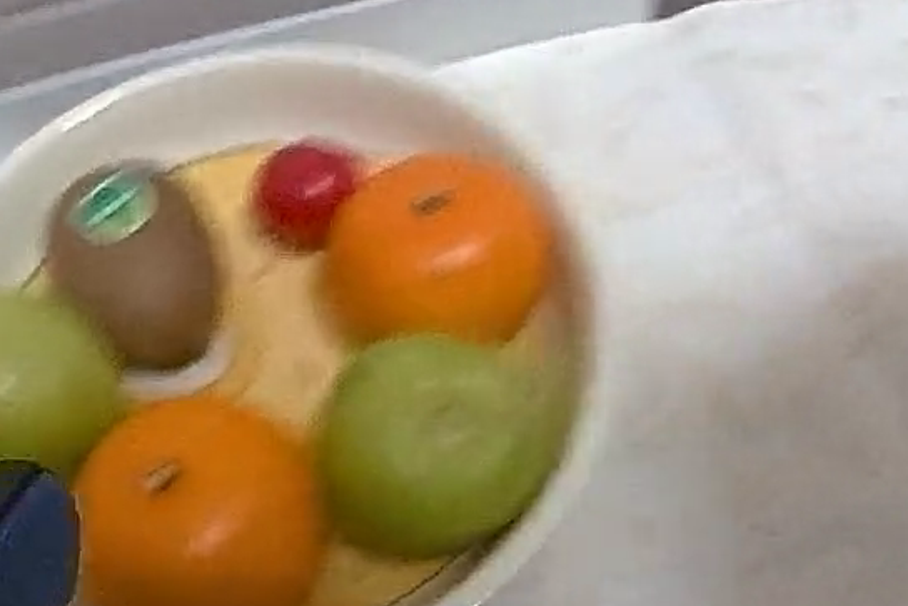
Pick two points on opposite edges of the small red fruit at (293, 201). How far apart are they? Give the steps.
Actual size ≈ 3.1 cm
Opposite edges: (272, 237), (327, 146)
Apparent size = √((327 − 272)² + (237 − 146)²) = 106 px
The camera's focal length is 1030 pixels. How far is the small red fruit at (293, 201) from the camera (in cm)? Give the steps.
Distance = focal length × actual size ÷ apparent size = 1030 × 3.1 ÷ 106 = 30.1 cm
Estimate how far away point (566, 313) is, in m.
0.265
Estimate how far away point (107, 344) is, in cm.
25.3
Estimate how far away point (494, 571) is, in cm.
20.4
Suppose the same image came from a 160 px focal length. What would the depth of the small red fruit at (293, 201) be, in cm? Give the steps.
Distance = focal length × actual size ÷ apparent size = 160 × 3.1 ÷ 106 = 4.7 cm
